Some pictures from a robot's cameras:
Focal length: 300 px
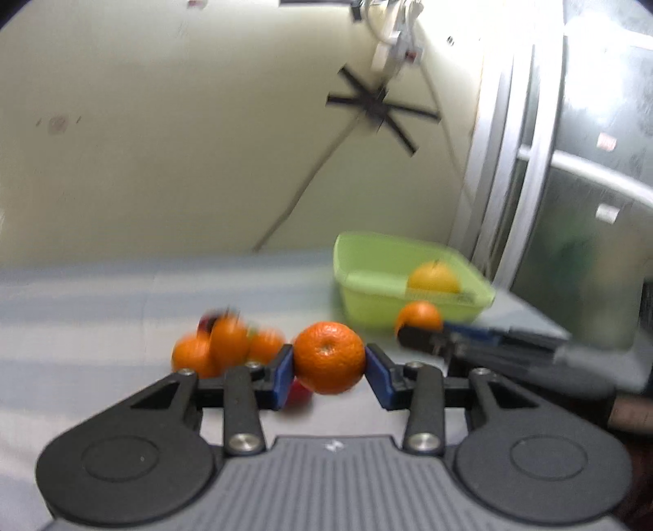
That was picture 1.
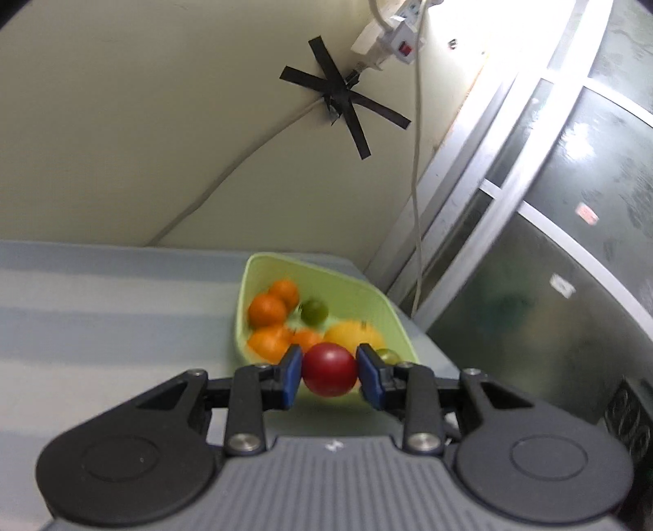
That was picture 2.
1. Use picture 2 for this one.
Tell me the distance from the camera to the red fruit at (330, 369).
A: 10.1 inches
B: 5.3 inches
B
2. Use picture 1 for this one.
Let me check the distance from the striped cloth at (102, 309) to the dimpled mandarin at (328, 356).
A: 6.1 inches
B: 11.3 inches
B
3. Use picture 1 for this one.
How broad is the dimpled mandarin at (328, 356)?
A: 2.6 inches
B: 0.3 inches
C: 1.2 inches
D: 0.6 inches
C
